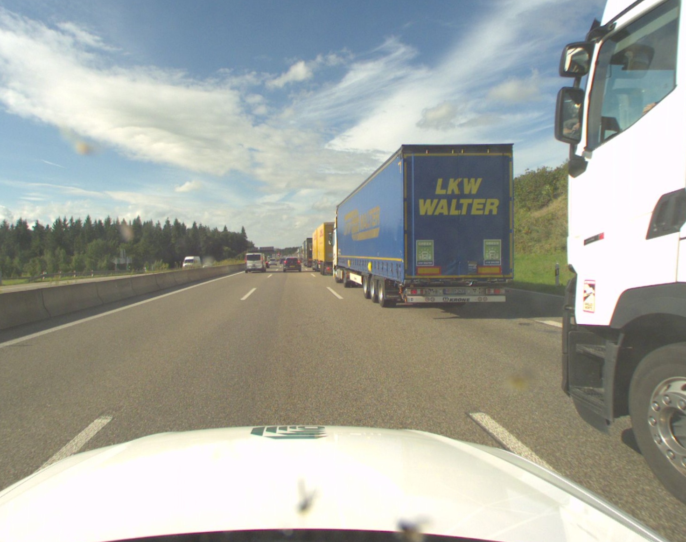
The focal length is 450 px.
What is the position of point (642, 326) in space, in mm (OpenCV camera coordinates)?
(2239, 412, 3824)

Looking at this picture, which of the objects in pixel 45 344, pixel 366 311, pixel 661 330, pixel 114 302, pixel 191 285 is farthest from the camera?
pixel 191 285

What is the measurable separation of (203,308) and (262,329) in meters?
4.90

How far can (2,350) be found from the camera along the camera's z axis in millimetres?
7363

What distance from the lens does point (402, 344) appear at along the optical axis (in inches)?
311

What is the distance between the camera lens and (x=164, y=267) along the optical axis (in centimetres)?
2486

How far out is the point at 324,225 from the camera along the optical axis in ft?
110

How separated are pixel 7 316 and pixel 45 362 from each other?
4822mm

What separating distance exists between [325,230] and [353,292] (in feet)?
48.7

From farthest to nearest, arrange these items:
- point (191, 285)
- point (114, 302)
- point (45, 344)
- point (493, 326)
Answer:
point (191, 285) > point (114, 302) > point (493, 326) > point (45, 344)

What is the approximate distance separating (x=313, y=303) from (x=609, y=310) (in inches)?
461

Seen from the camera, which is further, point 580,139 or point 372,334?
point 372,334

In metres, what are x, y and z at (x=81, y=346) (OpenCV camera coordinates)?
(-4.78, 1.36, 7.74)

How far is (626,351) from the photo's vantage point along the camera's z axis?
142 inches

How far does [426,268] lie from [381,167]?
3616 millimetres

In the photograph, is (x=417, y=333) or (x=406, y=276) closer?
(x=417, y=333)

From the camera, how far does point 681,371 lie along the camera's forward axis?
3006mm

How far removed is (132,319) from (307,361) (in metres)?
6.73

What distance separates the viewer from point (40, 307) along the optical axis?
1126 centimetres

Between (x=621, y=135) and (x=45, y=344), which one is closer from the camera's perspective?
(x=621, y=135)

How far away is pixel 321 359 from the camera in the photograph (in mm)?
6749

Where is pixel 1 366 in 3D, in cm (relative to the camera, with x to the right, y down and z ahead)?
(-507, 141, 612)

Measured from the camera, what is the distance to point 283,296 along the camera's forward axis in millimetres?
17383
